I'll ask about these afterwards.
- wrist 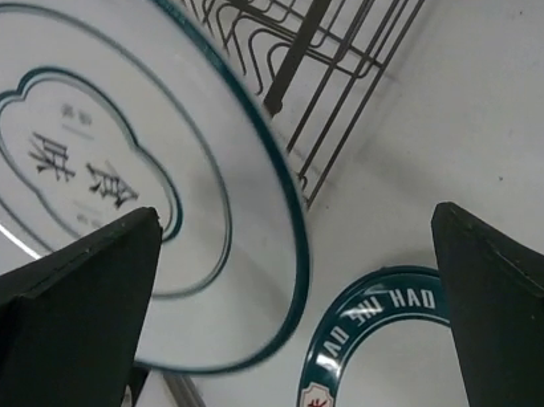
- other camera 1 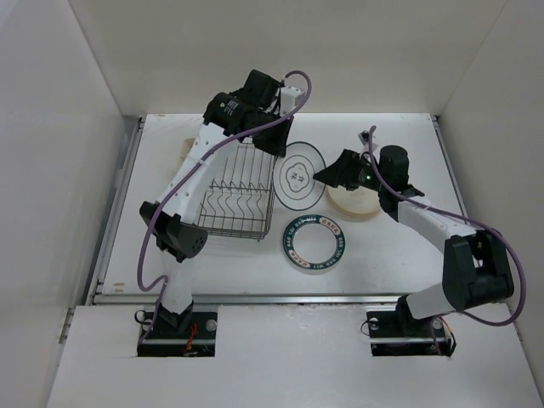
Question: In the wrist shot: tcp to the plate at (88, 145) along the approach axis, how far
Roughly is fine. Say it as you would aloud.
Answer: Thirty-one millimetres.

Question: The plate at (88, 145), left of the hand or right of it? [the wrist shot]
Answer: Left.

